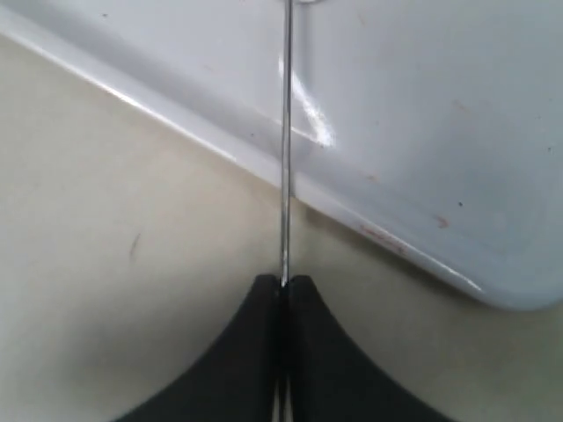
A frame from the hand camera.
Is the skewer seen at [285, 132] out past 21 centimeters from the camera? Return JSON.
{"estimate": false}

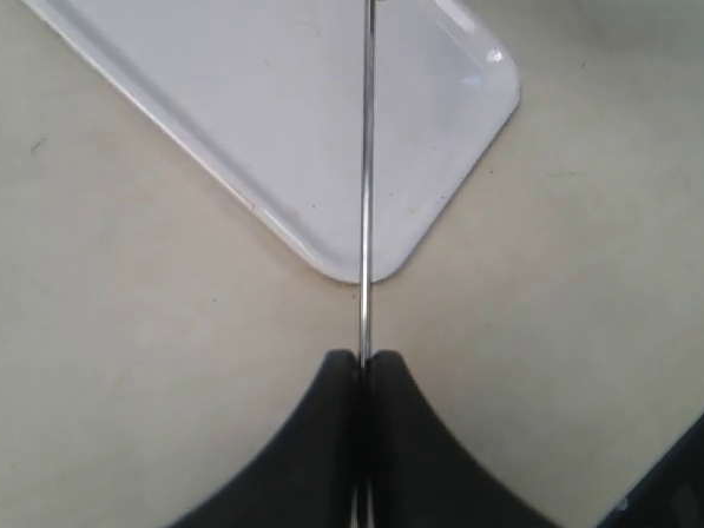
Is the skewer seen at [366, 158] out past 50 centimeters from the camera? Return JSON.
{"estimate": false}

